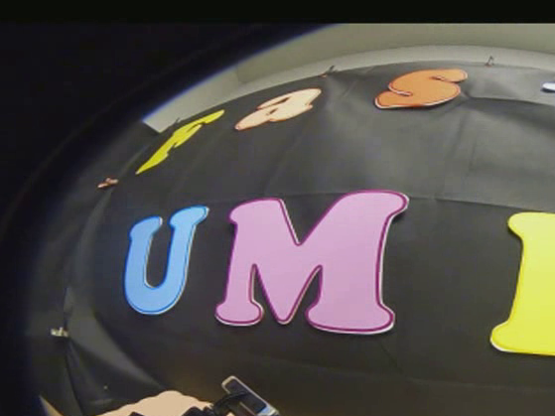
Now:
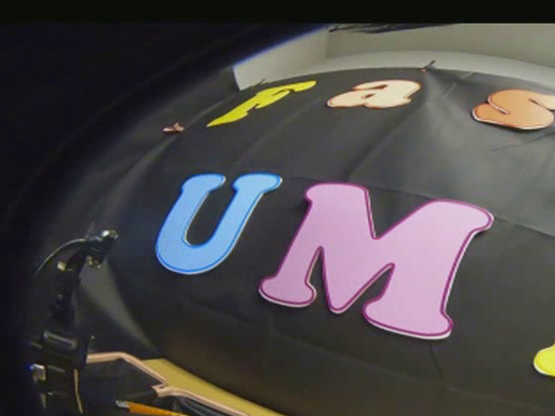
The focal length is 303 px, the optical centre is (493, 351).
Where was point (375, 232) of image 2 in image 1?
[298, 239]
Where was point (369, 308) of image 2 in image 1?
[311, 313]
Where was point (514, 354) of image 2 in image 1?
[470, 335]
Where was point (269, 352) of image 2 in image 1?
[246, 376]
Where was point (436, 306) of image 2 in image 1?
[372, 299]
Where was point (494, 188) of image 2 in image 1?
[408, 168]
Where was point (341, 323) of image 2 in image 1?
[291, 333]
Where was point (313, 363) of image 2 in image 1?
[282, 379]
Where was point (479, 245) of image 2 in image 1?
[401, 229]
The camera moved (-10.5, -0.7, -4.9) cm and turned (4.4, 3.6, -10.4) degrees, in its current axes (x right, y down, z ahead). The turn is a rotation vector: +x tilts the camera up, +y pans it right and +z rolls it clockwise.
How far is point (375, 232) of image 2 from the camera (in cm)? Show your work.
In image 1: (298, 239)
Lens distortion: too large to triangulate
Depth by eye ≈ 43.7 cm
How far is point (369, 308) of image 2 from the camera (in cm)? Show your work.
In image 1: (311, 313)
Lens distortion: too large to triangulate
Depth by eye ≈ 46.5 cm
